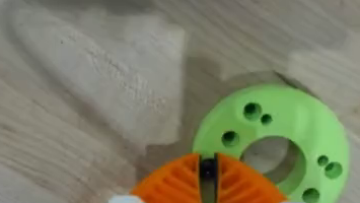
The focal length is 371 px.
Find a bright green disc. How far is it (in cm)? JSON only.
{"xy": [319, 139], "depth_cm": 20.0}
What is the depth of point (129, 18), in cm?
19.8
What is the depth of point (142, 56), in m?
0.204
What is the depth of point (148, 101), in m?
0.211
